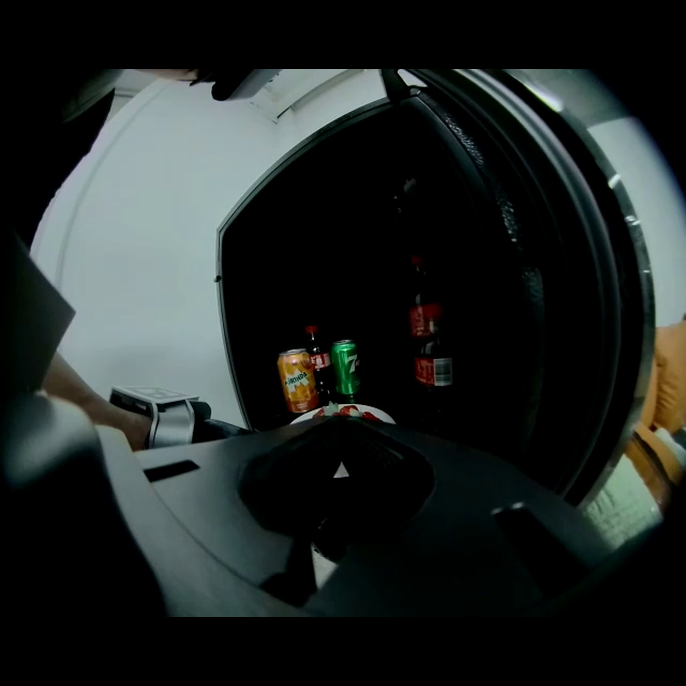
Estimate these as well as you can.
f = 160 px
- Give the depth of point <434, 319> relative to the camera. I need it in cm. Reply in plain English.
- About 16.5 cm.
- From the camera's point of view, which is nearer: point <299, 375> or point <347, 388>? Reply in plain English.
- That would be point <299, 375>.
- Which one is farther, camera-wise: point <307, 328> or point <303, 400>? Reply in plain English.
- Point <307, 328> is the farther one.
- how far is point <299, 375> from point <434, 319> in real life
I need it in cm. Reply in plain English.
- Straight line: 21.4 cm.
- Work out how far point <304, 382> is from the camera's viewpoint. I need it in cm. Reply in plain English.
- Around 26.3 cm.
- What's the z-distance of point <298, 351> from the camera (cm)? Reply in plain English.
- About 27.5 cm.
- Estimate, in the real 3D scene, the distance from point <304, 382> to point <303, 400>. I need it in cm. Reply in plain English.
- It comes to 3.2 cm.
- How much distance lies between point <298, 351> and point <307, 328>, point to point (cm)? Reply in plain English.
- Somewhere around 6.6 cm.
